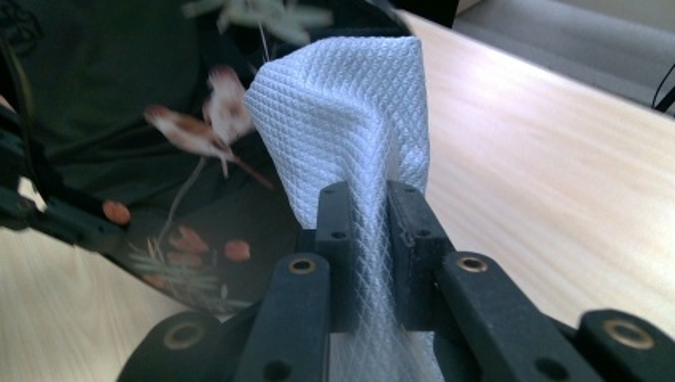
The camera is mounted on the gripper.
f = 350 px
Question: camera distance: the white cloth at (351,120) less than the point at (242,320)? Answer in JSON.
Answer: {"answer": false}

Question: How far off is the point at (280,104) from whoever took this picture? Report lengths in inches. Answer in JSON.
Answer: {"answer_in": 4.5}

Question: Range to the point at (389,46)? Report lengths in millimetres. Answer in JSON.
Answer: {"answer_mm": 107}

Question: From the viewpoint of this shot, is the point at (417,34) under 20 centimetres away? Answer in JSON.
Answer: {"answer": false}

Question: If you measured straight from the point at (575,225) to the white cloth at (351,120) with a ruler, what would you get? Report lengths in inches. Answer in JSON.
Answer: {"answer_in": 10.4}

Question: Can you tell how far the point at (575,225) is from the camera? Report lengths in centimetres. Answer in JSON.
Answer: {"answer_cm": 28.3}

